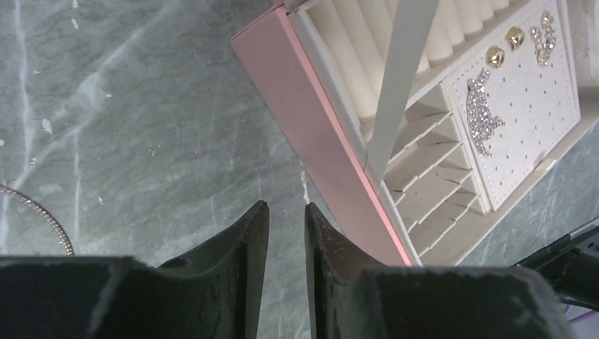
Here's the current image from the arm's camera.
Q1. Where along the depth axis is pixel <493, 209>, counting from the camera?
A1. about 19.2 cm

Q2. Looking at this photo, what's the depth of pixel <377, 296>?
A2. about 3.2 cm

Q3. Does pixel <272, 219> fall at a range of less than 9 cm from the camera?
A3. no

Q4. What is the distance between the camera and pixel <262, 63>?
A4. about 15.0 cm

Q5. How much further away from here is pixel <337, 229> than pixel <467, 198>?
A5. about 5.0 cm

Q6. Is pixel <78, 251> nearer than 7.3 cm to the camera or not?
A6. no

